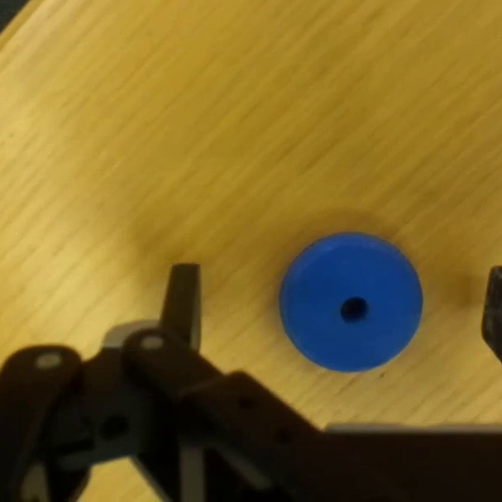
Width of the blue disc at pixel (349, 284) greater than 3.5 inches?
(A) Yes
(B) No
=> B
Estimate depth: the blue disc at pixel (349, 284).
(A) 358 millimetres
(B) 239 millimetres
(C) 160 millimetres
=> C
